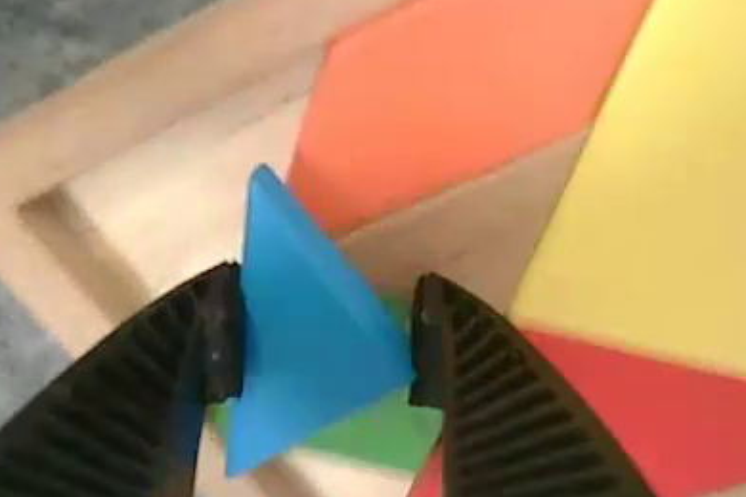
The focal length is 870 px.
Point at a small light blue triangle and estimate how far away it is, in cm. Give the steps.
Pixel: (301, 325)
Endpoints: (245, 320), (407, 333)
Size in pixels = sqrt((407 - 245)^2 + (333 - 320)^2) = 163 px
Physical size: about 2.2 cm
Distance = focal length * physical size / size in pixels = 870 * 2.2 / 163 = 11.7 cm
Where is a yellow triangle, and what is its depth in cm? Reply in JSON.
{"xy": [722, 220], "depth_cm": 12.4}
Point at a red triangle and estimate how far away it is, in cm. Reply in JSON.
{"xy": [664, 421], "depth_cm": 14.0}
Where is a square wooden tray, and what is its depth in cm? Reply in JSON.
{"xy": [282, 29], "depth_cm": 11.4}
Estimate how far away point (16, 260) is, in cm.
13.3
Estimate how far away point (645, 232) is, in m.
0.12
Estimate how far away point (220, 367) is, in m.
0.11
